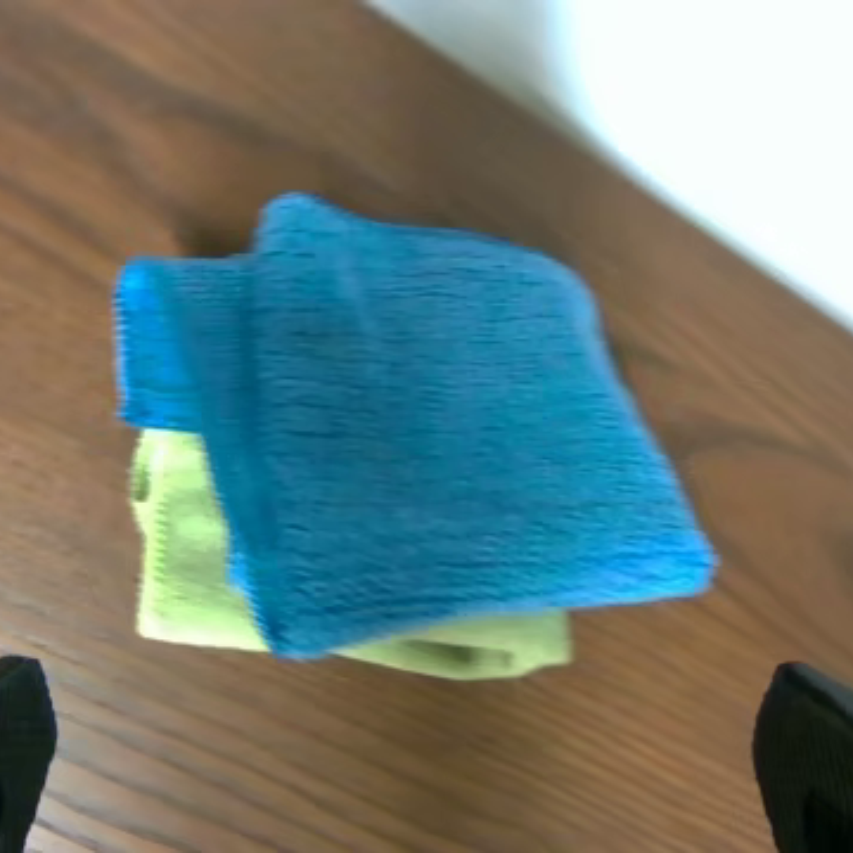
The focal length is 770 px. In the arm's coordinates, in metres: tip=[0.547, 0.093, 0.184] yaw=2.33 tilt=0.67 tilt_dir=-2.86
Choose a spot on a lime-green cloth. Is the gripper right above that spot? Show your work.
Lime-green cloth: at (193, 612)
Spot straight below the gripper: (250, 613)
Error right in the image ≈ -0.010 m
Error up in the image ≈ -0.005 m
Image right, in the arm's axes = (cos(yaw), sin(yaw)) = (cos(2.33), sin(2.33)) = (-0.688, 0.725)
Image up, in the arm's axes = (-sin(yaw), cos(yaw)) = (-0.725, -0.688)
Move = error right × image right + error up × image up = -0.010 × (-0.688, 0.725) + (-0.005) × (-0.725, -0.688) = (0.011, -0.004) m
Target = tip + move = (0.547, 0.093) + (0.011, -0.004) = (0.558, 0.089) m
Distance to move = √(0.011² + (-0.004)²) = 0.012 m
Lined up (within 0.02 m)? 0.012 < 0.02, so yes
